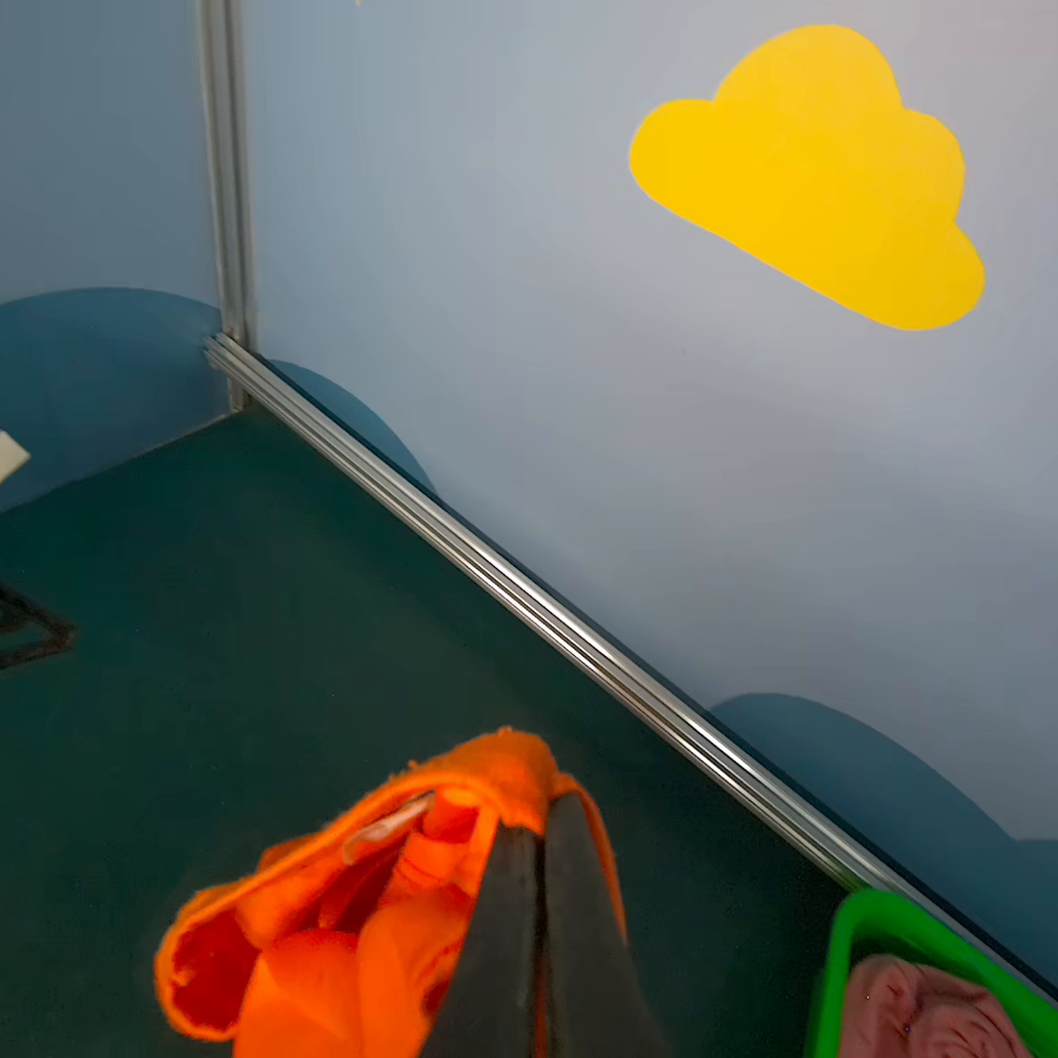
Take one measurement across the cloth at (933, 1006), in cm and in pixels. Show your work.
Actual size ≈ 12.2 cm
Edges: (844, 1006), (1000, 1006)
Size in the image = 1000 - 844 = 156 px
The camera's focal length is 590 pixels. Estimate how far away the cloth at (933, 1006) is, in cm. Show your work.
Distance from the camera = focal length * actual size / size in the image = 590 * 12.2 / 156 = 46.1 cm
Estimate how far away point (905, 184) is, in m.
0.359
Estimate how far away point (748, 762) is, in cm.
60.6
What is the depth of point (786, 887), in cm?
61.6
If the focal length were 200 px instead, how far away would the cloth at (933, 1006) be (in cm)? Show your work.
Distance from the camera = focal length * actual size / size in the image = 200 * 12.2 / 156 = 15.6 cm
